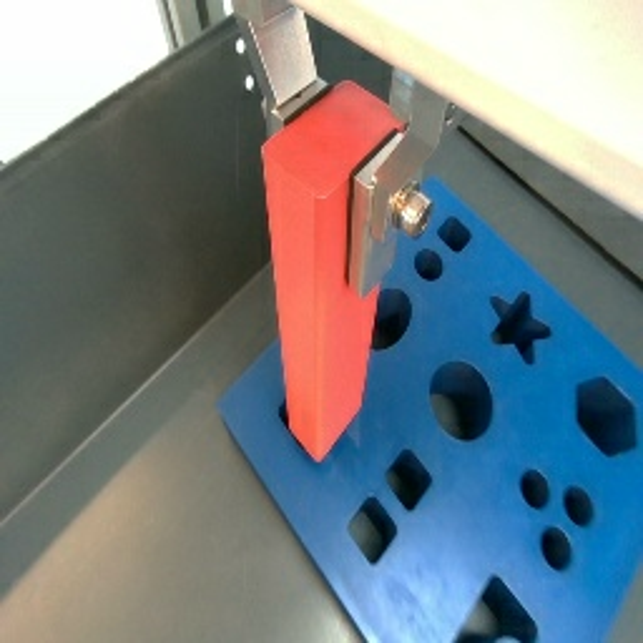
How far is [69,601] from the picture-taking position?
259 mm

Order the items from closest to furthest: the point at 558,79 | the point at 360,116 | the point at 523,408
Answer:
the point at 558,79 → the point at 360,116 → the point at 523,408

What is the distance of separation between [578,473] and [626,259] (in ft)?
0.648

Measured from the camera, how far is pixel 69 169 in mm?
221

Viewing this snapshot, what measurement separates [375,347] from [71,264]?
22.4cm

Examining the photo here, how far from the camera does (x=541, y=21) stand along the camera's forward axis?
65mm

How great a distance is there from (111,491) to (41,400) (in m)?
0.068

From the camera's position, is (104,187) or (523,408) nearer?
(104,187)

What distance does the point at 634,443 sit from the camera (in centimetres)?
25.5

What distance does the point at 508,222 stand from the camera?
38.2 cm

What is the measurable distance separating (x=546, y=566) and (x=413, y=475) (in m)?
0.084

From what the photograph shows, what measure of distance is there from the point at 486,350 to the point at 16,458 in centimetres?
33.0

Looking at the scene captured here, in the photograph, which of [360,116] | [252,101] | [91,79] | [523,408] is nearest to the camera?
[360,116]

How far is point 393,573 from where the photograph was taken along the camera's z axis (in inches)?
8.82

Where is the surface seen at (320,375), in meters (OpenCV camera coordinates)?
(0.002, 0.017, 0.165)

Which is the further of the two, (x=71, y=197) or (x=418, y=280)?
(x=418, y=280)

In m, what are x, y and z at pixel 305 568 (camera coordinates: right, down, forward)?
(-0.006, 0.128, 0.269)

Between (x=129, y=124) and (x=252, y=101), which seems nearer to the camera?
(x=129, y=124)

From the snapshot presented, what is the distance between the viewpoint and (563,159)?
0.067 meters

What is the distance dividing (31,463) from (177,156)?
19.2 cm

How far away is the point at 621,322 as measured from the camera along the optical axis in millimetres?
344

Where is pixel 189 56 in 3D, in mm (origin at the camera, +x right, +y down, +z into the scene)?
(-78, -125, 244)

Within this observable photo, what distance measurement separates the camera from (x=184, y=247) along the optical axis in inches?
11.52
